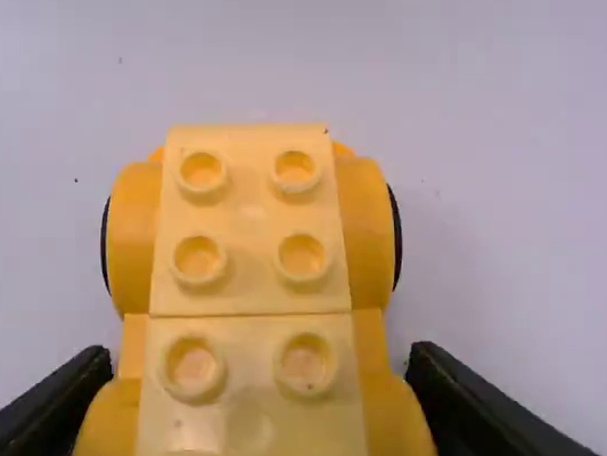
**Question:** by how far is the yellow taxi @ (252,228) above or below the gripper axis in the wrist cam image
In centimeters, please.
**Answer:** 3.7 centimeters up

